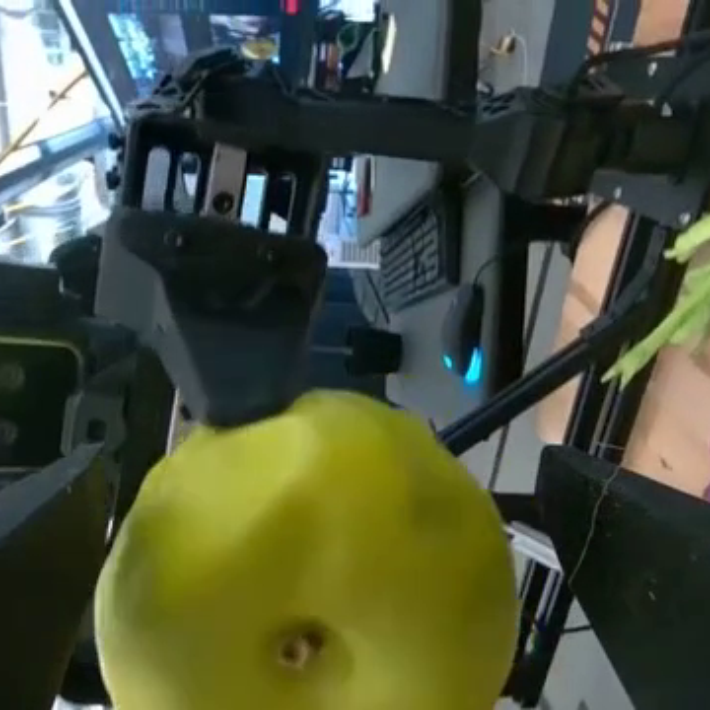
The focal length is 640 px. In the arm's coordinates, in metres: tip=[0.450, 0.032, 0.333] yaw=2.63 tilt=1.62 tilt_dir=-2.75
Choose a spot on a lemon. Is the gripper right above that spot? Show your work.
Lemon: pixel (306, 582)
Going straight down, the gripper lands: right of the image
Error right in the image ≈ -0.018 m
Error up in the image ≈ -0.013 m
Image right, in the arm's axes = (cos(yaw), sin(yaw)) = (cos(2.63), sin(2.63)) = (-0.872, 0.490)
Image up, in the arm's axes = (-sin(yaw), cos(yaw)) = (-0.490, -0.872)
Move = error right * image right + error up * image up = -0.018 * (-0.872, 0.490) + (-0.013) * (-0.490, -0.872) = (0.022, 0.003) m
New position = tip + move = (0.450, 0.032) + (0.022, 0.003) = (0.472, 0.035) m
Distance to move = sqrt(0.022^2 + 0.003^2) = 0.022 m
Lined up (within 0.02 m)? 0.022 >= 0.02, so no
